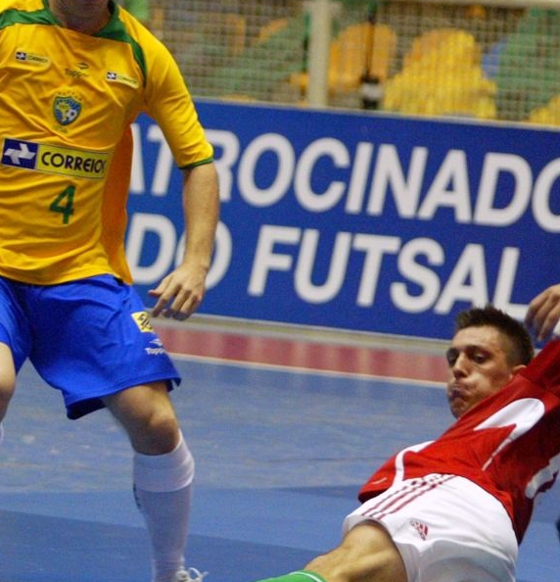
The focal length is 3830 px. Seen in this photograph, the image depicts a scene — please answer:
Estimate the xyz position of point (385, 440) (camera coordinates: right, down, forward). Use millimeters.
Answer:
(527, 747, 19181)

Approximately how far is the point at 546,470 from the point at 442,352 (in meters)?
14.7

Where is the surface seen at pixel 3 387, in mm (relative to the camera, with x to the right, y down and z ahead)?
(-786, 274, 10880)

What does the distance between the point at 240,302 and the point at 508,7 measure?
2813 millimetres

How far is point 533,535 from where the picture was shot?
15.3m

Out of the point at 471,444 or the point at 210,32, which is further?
the point at 210,32

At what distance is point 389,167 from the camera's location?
86.8 feet

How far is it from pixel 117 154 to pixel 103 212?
0.20 meters

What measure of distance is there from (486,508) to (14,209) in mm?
1883

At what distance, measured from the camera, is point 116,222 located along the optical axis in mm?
12126

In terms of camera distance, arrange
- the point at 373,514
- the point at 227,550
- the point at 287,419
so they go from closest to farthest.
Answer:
the point at 373,514 < the point at 227,550 < the point at 287,419

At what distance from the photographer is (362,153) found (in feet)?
87.5

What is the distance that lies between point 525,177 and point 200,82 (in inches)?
153

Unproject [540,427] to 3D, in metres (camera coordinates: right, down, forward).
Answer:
(0.75, 0.39, 11.07)

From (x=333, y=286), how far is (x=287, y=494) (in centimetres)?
1030

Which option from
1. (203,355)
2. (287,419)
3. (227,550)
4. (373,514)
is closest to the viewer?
(373,514)

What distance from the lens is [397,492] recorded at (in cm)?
1088

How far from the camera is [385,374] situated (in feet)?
78.5

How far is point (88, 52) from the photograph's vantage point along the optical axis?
1185cm

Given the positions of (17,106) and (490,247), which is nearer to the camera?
(17,106)

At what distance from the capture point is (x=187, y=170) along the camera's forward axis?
1201cm

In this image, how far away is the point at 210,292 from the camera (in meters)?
27.4

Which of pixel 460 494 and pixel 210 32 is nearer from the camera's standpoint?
pixel 460 494
